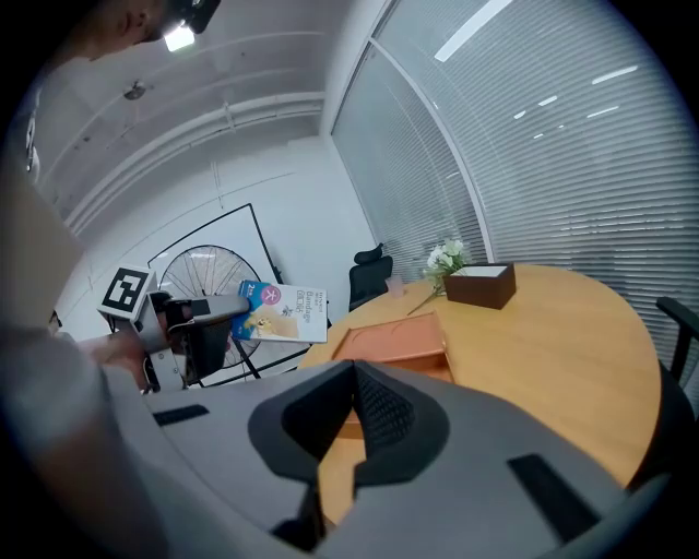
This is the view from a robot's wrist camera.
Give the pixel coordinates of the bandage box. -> column 282, row 312
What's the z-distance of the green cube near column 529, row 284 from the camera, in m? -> I can't spot any green cube.
